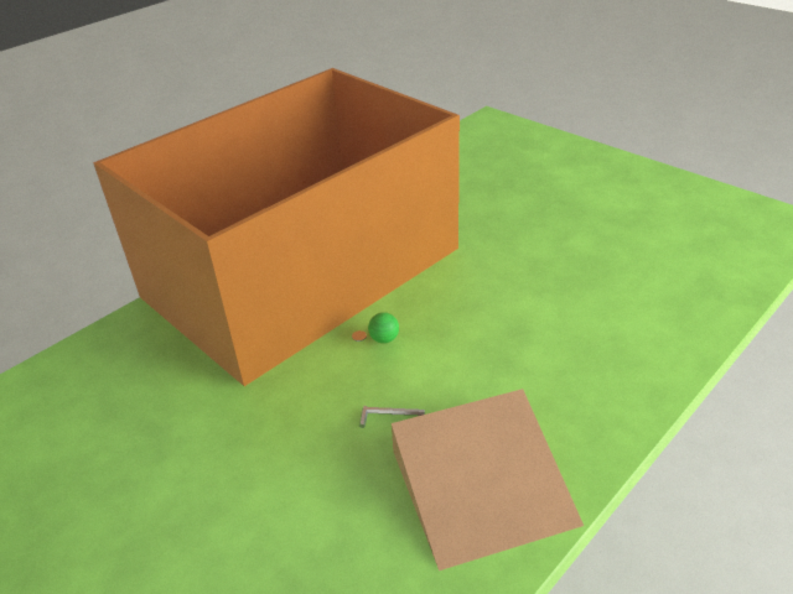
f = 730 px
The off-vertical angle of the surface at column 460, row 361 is 90°.
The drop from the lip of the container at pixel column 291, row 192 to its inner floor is 20.8 centimeters.
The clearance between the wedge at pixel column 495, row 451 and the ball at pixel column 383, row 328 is 15.9 centimeters.
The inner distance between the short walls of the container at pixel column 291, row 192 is 37.8 centimeters.
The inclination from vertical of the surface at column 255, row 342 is 0°.
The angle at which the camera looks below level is 39°.
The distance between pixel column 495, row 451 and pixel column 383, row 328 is 22.8 centimeters.
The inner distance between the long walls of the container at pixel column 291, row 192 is 24.4 centimeters.
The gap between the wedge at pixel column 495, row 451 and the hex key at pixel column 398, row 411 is 3.6 centimeters.
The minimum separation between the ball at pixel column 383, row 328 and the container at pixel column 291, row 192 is 4.5 centimeters.
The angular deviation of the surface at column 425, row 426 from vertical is 73°.
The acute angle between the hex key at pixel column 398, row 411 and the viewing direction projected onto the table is 82°.
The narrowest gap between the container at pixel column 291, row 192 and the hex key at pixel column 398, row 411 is 13.3 centimeters.
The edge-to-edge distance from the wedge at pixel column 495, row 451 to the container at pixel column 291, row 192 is 20.4 centimeters.
